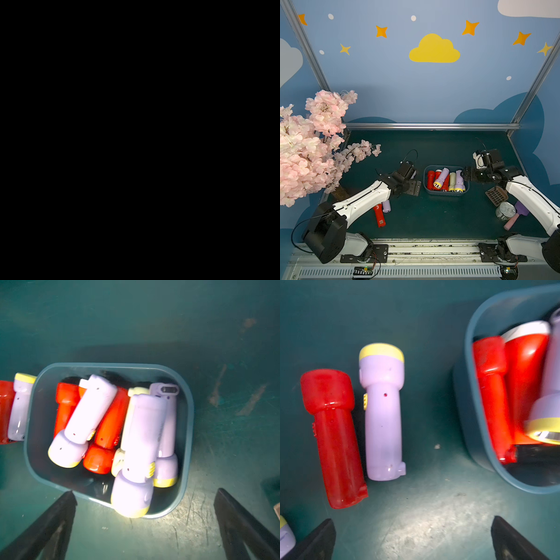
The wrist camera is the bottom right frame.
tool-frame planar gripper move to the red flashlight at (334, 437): left by 7.2 centimeters, then up by 1.4 centimeters
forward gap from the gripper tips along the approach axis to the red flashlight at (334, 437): 6.1 centimeters
